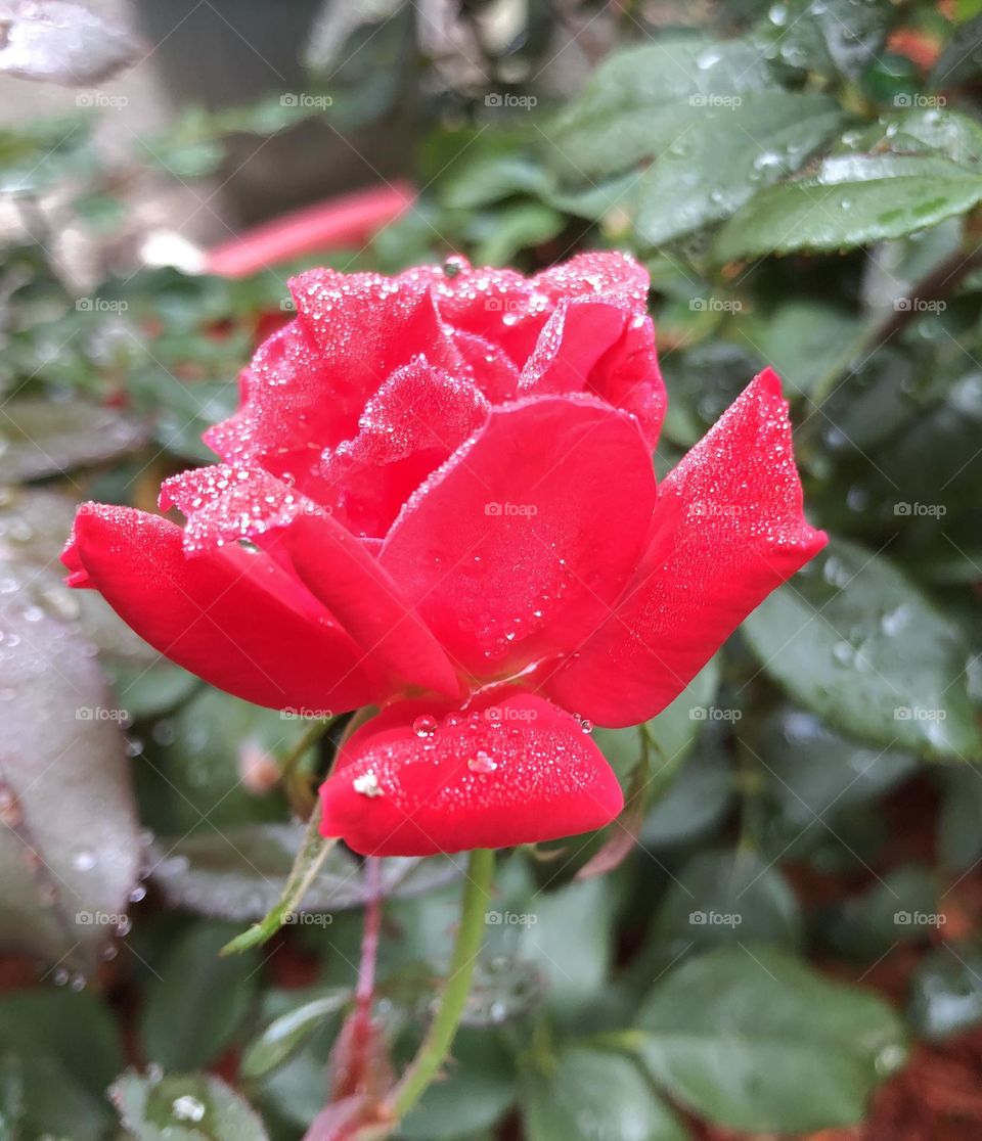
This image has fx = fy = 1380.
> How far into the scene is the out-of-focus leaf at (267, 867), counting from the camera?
Close to 18.6 cm.
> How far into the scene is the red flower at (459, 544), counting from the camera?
Close to 12.8 cm.
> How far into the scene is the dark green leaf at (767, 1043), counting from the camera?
Close to 20.8 cm.
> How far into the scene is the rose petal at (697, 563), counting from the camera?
Close to 13.2 cm.
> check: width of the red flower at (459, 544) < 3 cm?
No.
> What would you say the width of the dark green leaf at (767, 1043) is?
About 2.7 cm across.
